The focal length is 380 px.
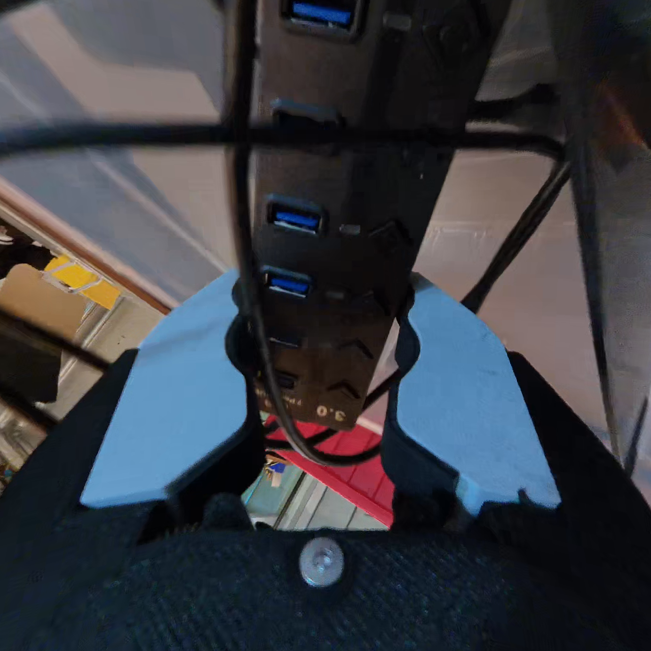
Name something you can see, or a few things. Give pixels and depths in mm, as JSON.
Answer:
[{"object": "black USB hub", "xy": [361, 96], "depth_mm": 68}]

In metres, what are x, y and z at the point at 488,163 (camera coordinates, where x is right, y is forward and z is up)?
(0.061, 0.139, 0.061)

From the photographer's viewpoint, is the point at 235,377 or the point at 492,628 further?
the point at 235,377

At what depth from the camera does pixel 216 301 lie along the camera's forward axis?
0.356 ft

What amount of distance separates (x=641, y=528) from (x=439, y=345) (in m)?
0.047

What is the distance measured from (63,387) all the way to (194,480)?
18.547 ft

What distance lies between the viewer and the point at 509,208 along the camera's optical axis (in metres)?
0.154

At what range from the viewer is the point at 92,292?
1750mm

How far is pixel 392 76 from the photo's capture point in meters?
0.066

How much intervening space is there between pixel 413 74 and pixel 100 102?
0.279 metres

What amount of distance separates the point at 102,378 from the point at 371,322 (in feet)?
0.227

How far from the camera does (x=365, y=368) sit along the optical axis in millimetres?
123

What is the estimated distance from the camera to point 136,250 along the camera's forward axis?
14.0 cm

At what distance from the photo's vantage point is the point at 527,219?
5.00 inches

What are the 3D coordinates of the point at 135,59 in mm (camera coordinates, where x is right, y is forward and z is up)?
(-101, 193, 142)

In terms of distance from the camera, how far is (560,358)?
24.2 cm

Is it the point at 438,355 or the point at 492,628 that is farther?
the point at 438,355
